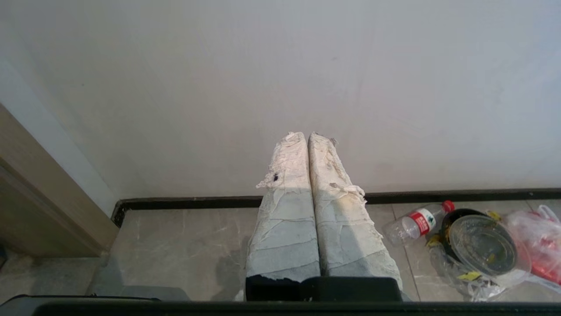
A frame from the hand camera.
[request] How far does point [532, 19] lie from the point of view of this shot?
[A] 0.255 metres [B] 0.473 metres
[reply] [B]
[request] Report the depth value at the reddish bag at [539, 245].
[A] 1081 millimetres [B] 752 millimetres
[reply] [B]
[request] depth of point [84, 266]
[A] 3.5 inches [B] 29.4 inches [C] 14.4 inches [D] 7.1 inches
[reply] [B]
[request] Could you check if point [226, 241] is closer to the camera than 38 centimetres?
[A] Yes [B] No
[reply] [B]
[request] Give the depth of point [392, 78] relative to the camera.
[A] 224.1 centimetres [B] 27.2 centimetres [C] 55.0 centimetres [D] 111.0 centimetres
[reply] [C]
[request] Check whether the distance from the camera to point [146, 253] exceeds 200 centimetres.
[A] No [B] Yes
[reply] [A]
